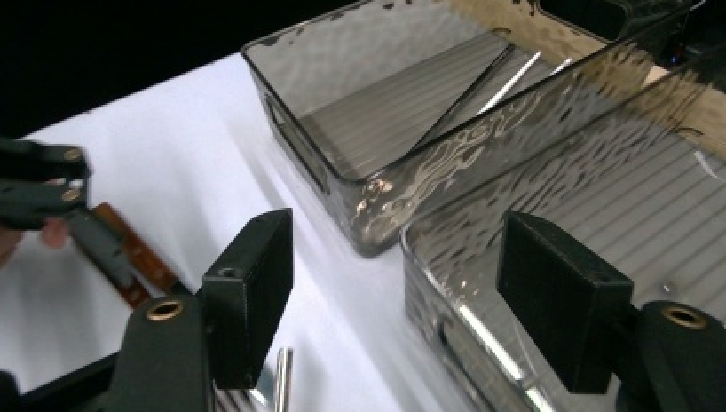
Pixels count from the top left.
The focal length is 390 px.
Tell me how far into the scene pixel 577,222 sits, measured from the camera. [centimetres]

approximately 24.5 cm

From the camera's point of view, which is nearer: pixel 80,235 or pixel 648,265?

pixel 80,235

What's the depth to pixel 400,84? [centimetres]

approximately 34.3 cm

